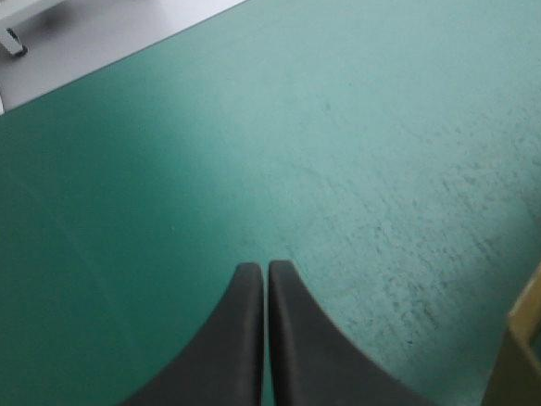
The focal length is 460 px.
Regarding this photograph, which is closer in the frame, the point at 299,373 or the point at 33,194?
the point at 299,373

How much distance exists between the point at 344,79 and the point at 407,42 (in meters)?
0.077

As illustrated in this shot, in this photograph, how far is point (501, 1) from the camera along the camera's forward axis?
468 mm

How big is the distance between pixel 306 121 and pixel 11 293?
297 millimetres

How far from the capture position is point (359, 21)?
47.9 centimetres

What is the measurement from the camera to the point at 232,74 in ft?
1.535

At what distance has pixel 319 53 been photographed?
467 mm

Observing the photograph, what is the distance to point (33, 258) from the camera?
401 millimetres

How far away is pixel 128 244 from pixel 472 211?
28.8 centimetres

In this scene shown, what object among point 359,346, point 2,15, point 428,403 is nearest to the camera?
point 428,403

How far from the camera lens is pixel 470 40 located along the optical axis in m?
0.452

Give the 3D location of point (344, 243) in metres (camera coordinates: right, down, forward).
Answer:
(0.060, 0.033, 0.377)

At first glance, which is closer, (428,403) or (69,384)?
(428,403)

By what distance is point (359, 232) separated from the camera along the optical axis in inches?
14.92

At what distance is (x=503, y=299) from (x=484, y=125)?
0.153 meters

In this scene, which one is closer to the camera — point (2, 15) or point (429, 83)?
point (429, 83)

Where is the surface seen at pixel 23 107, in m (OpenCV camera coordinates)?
(-0.263, -0.101, 0.480)

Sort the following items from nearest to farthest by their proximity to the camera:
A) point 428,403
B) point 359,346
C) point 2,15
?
point 428,403 → point 359,346 → point 2,15

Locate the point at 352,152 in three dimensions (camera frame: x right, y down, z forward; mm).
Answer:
(74, -46, 412)

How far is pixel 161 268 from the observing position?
384mm

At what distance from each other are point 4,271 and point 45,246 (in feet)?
0.128

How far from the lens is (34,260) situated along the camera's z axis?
40.0 cm

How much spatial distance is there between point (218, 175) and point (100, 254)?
0.122 m
